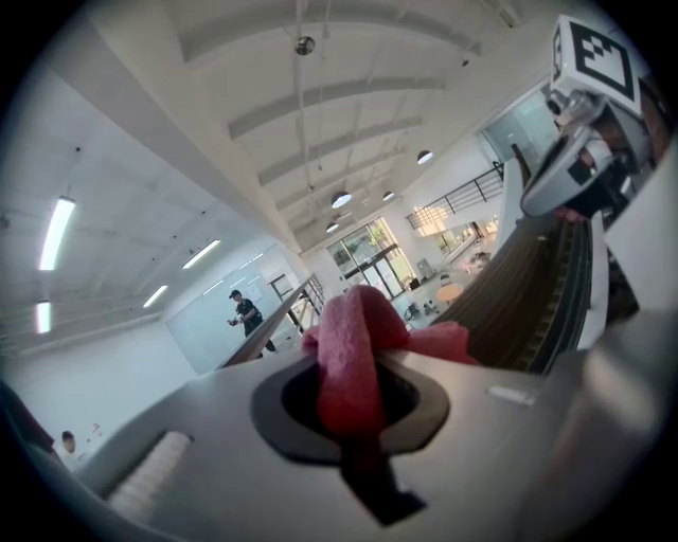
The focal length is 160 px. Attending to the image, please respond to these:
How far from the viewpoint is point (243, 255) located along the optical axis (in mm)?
4387

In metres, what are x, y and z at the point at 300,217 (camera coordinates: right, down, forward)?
(-1.723, -1.985, 6.557)

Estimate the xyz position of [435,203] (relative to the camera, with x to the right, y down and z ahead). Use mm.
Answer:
(4152, -2622, 6104)

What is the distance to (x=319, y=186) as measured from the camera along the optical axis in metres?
4.978

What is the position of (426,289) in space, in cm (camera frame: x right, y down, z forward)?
(429.9, 129.6, 737.1)

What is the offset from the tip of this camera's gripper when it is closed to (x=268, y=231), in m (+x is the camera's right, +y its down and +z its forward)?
(-1.268, -0.623, 2.508)

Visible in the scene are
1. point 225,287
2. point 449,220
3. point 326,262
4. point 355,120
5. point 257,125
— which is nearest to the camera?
point 257,125

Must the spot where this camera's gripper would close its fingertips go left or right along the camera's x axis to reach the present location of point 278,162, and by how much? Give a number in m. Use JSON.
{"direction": "left", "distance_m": 1.490}

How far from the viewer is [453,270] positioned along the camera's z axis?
7057 millimetres

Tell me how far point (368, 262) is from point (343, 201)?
16.477 ft

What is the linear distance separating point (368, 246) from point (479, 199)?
5432 mm

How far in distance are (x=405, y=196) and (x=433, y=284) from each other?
4.789 meters

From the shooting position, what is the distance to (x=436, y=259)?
8560 mm

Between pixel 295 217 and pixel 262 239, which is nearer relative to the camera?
pixel 262 239

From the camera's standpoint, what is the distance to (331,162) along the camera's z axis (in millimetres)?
4296

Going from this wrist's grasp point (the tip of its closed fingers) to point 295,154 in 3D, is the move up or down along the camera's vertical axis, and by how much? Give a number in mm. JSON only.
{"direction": "up", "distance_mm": 2709}

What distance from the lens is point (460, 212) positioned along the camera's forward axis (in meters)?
5.185

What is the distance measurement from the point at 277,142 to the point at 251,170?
80.6 centimetres

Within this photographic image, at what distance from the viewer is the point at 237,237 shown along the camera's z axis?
4.423 m

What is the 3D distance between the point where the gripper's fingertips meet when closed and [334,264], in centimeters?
780.9

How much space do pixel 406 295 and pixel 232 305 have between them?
779.2cm

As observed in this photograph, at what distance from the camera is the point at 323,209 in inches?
280.83

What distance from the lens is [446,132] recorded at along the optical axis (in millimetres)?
3669

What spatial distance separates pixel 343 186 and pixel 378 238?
136.04 inches

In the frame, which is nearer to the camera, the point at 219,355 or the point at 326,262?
the point at 219,355

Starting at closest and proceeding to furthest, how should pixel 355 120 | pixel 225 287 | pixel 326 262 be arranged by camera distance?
pixel 355 120
pixel 225 287
pixel 326 262
